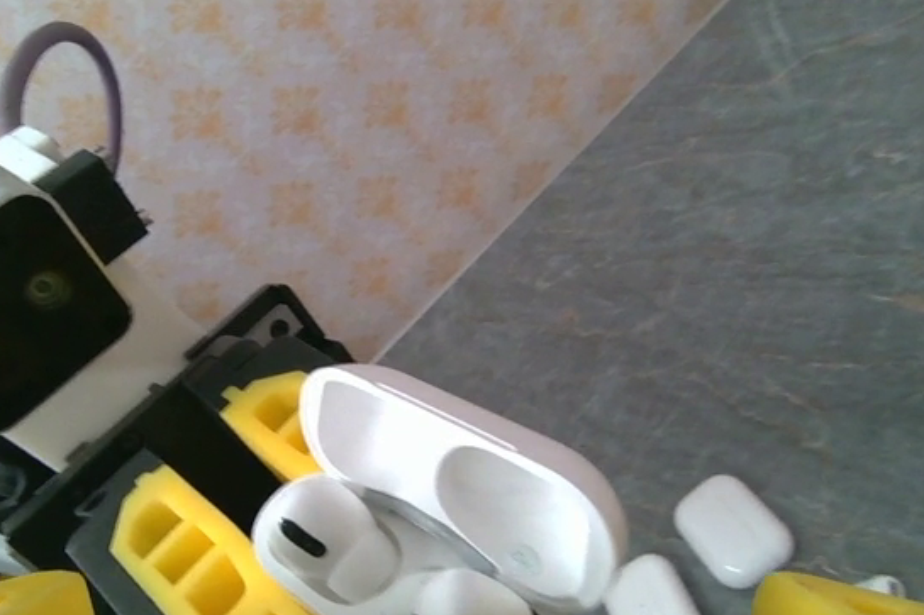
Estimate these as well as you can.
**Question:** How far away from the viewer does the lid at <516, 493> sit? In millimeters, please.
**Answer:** 93 millimeters

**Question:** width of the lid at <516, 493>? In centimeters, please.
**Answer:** 1.8 centimeters

